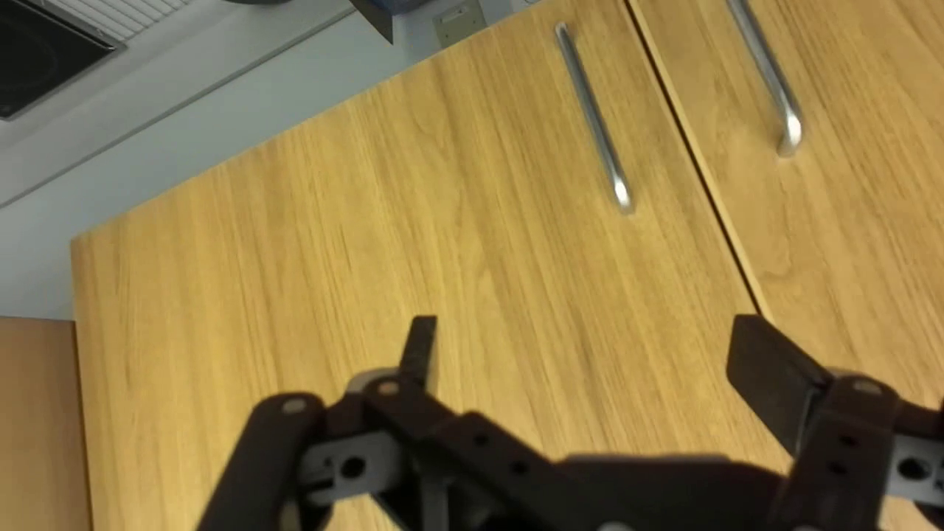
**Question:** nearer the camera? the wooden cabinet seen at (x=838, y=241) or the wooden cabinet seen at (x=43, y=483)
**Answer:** the wooden cabinet seen at (x=838, y=241)

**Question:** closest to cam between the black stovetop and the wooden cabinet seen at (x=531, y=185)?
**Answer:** the wooden cabinet

